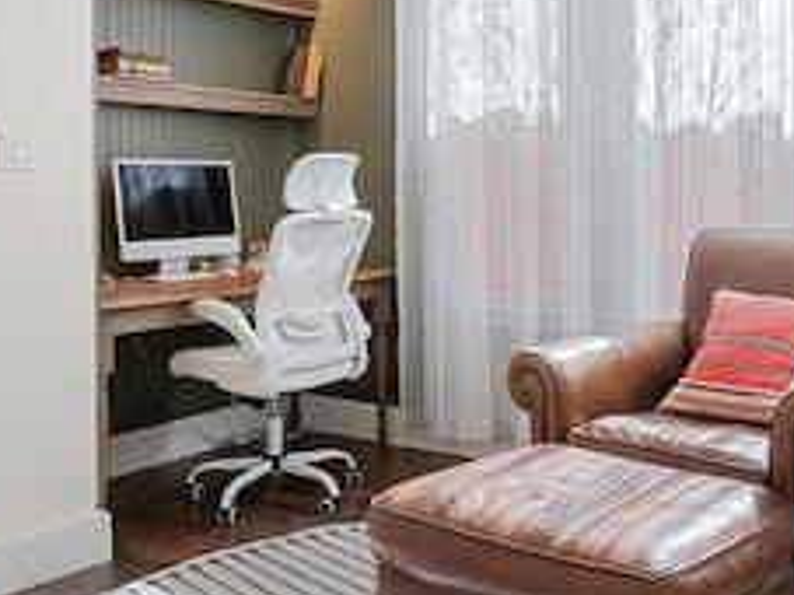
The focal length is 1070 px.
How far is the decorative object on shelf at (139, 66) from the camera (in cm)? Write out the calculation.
Endpoints: (96, 61), (172, 67)
Real span ~ 28.2 cm
Apparent span = sqrt((172 - 96)**2 + (67 - 61)**2) = 76 px
Distance from the camera = focal length * real span / apparent span = 1070 * 28.2 / 76 = 397.0 cm
